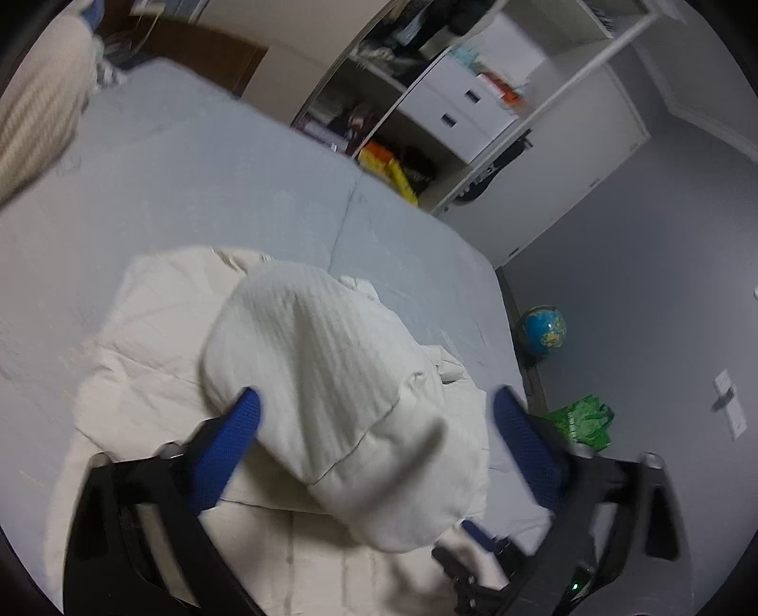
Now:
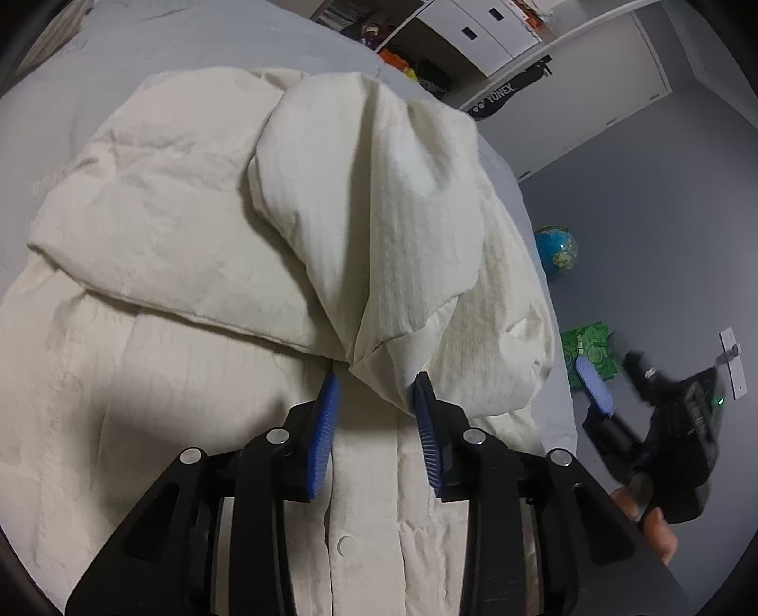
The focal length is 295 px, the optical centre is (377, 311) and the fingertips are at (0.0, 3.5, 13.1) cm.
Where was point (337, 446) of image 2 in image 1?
[295, 554]
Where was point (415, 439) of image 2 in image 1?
[355, 556]
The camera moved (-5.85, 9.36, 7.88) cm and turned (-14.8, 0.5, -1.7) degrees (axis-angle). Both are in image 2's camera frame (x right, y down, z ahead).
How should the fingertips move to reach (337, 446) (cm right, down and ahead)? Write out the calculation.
Match in image 1: (295, 554)
Lens distortion: too large to triangulate
Depth ~ 15.6 cm
Right of the camera ~ -2.3 cm
Down from the camera ~ 7.8 cm
From the fingertips = (right, down, depth) - fingertips = (-2.3, 7.8, 15.6) - (0.0, 3.5, 13.1) = (-2.3, 4.3, 2.5) cm
Would the fingertips close on that exact spot? no
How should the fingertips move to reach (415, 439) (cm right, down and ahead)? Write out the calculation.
Match in image 1: (355, 556)
Lens distortion: too large to triangulate
Depth ~ 18.9 cm
Right of the camera ~ 2.6 cm
Down from the camera ~ 8.8 cm
From the fingertips = (right, down, depth) - fingertips = (2.6, 8.8, 18.9) - (0.0, 3.5, 13.1) = (2.6, 5.3, 5.8) cm
Would the fingertips close on that exact spot? no
